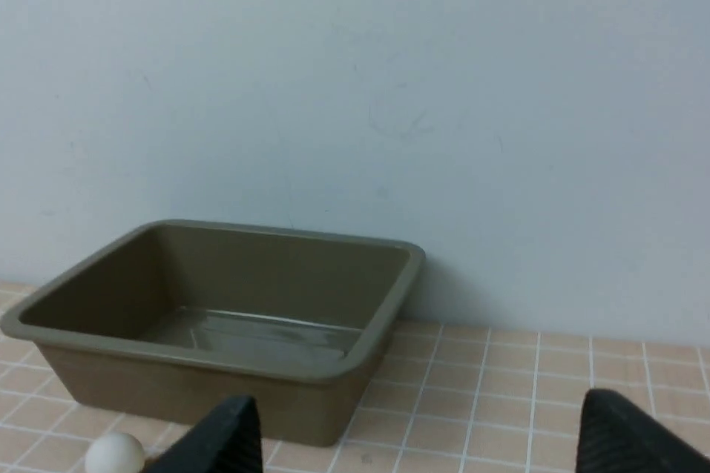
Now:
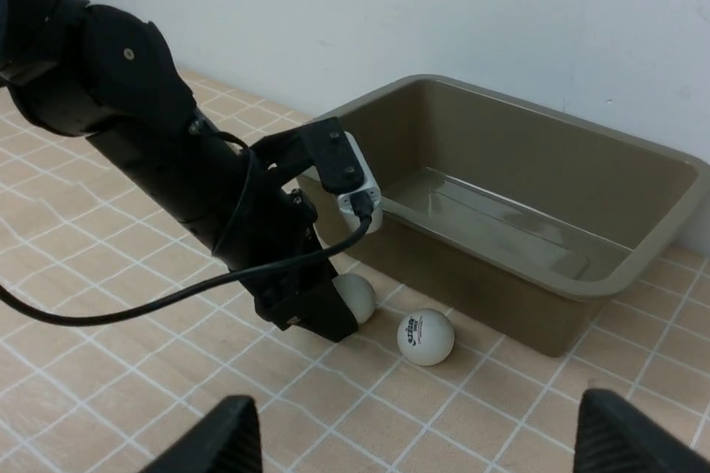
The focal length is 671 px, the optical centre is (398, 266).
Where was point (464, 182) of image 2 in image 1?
[223, 311]
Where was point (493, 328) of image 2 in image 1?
[269, 438]
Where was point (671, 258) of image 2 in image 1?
[415, 331]
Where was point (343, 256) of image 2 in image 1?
[104, 412]
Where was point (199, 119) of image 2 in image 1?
moved
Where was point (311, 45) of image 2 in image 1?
[37, 217]
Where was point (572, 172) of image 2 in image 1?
[312, 278]
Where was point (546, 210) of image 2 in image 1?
[301, 317]
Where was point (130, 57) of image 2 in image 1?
moved
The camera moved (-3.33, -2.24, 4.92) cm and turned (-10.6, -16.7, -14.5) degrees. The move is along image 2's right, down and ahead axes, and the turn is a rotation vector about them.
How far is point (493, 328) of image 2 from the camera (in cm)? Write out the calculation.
In image 1: (269, 438)
Lens distortion: small
Without the rotation = (269, 438) rotated by (10.6, 16.7, 14.5) degrees = (444, 297)
Parallax in x = 444 - 493 = -49 px
Pixels from centre = 444 - 398 = 46 px
Depth = (focal length × move right - pixels from centre × move ahead) / parallax = (671 × (-3.33) - 46 × 4.92) / (-49) = (-2234.43 - 226.32) / (-49) = -2460.75 / (-49) = 50.2 cm
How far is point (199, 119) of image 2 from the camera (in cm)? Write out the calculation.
In image 1: it moved, so can't triangulate
Depth ≈ 37.2 cm
